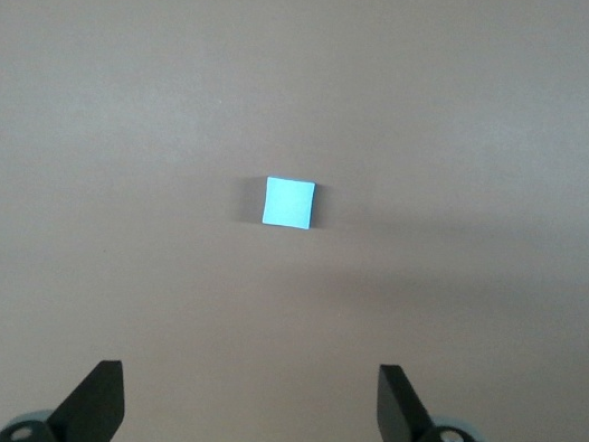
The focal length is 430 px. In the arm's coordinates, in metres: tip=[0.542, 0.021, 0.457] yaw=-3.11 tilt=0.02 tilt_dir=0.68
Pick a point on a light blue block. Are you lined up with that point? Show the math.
Light blue block: at (288, 198)
Going straight down, the gripper lands at: (277, 236)
Error right in the picture ≈ 0.018 m
Error up in the picture ≈ 0.055 m
Picture right, in the arm's axes = (cos(yaw), sin(yaw)) = (cos(-3.11), sin(-3.11)) = (-1.000, -0.032)
Picture up, in the arm's axes = (-sin(yaw), cos(yaw)) = (0.032, -1.000)
Move = error right * picture right + error up * picture up = 0.018 * (-1.000, -0.032) + 0.055 * (0.032, -1.000) = (-0.016, -0.056) m
Goal = tip + move = (0.542, 0.021) + (-0.016, -0.056) = (0.526, -0.035) m
Length of the move = sqrt((-0.016)^2 + (-0.056)^2) = 0.058 m
Lined up (within 0.02 m)? 0.058 >= 0.02, so no
